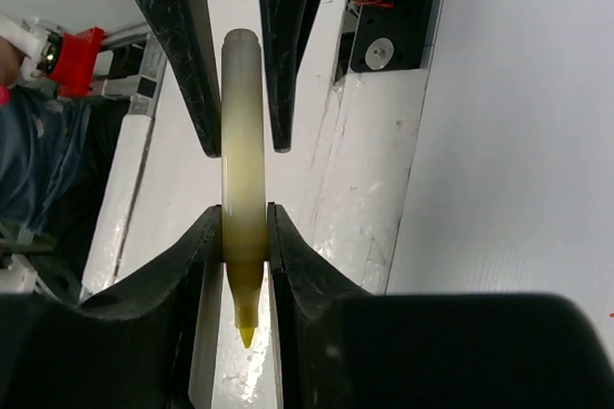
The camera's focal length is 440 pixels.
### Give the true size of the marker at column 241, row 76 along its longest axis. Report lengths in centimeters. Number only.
10

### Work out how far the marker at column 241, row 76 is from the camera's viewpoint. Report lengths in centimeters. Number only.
14

